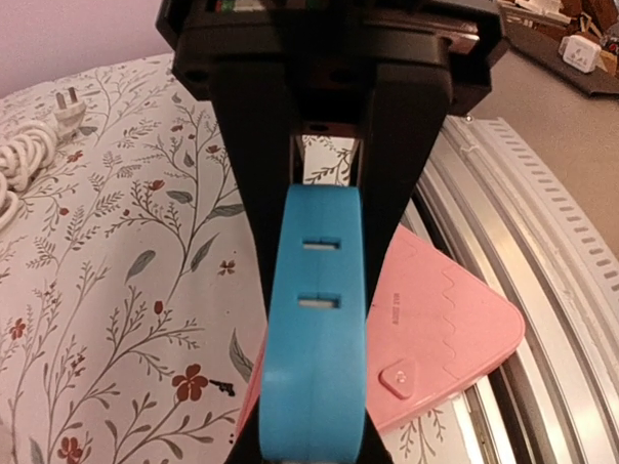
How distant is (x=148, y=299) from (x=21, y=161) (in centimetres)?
19.4

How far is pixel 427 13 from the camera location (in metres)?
0.076

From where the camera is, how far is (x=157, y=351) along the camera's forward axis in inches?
6.22

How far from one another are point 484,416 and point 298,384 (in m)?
0.138

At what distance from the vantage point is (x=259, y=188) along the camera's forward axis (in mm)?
86

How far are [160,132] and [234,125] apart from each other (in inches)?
9.89

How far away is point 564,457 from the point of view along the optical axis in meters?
0.115

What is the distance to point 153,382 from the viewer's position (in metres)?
0.147

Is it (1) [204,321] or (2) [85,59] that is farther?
(2) [85,59]

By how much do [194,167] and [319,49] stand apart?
0.203 m

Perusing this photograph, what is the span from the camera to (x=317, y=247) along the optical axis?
6.9cm

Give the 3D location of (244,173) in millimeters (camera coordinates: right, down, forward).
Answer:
(-16, -14, 85)

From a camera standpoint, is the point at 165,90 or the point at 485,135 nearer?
the point at 485,135

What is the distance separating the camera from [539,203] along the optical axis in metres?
0.231

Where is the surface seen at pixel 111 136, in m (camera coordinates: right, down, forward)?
(-0.193, -0.092, 0.294)

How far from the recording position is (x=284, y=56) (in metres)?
0.077

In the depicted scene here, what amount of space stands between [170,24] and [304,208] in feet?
0.214

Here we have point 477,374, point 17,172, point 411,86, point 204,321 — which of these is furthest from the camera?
point 17,172

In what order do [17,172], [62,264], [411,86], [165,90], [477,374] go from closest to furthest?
[411,86] < [477,374] < [62,264] < [17,172] < [165,90]

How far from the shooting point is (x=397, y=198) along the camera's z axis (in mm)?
83

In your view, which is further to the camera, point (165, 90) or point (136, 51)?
point (136, 51)

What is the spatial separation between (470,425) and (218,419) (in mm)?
116

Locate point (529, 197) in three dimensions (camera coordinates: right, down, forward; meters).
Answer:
(0.172, -0.027, 0.236)
